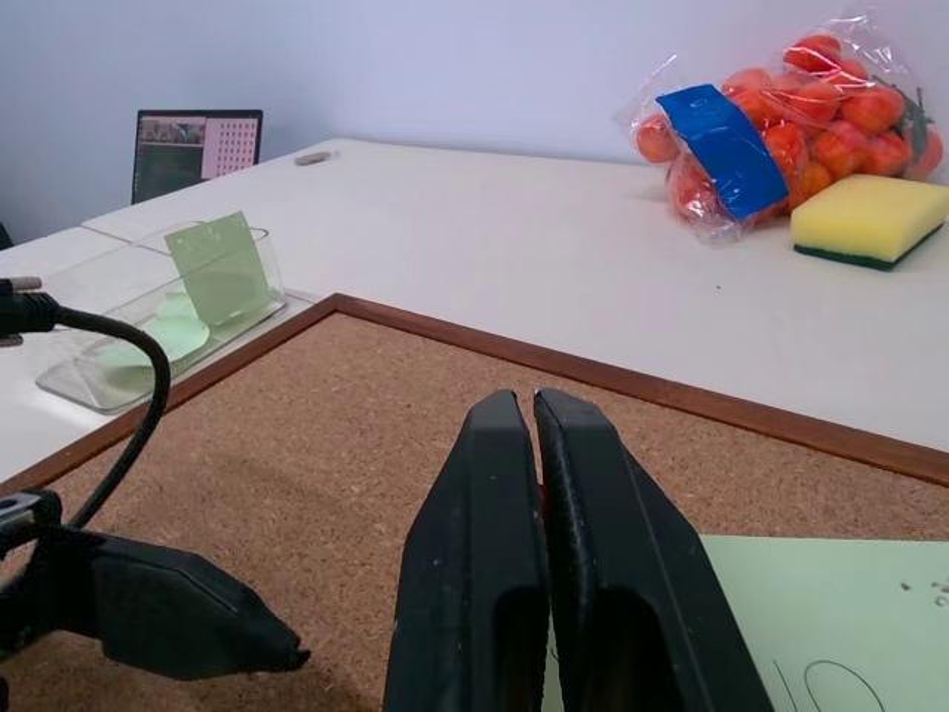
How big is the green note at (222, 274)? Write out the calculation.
Actual size ~ 6.2 cm
Endpoints: (204, 224), (237, 316)
Size in the image = sqrt((237 - 204)**2 + (316 - 224)**2) = 98 px
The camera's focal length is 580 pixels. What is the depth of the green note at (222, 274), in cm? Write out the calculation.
Distance from the camera = focal length * actual size / size in the image = 580 * 6.2 / 98 = 36.7 cm
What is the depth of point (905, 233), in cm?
34.2
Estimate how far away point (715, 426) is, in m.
0.244
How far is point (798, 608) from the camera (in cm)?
17.2
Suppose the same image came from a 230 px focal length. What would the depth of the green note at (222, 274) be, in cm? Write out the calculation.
Distance from the camera = focal length * actual size / size in the image = 230 * 6.2 / 98 = 14.6 cm
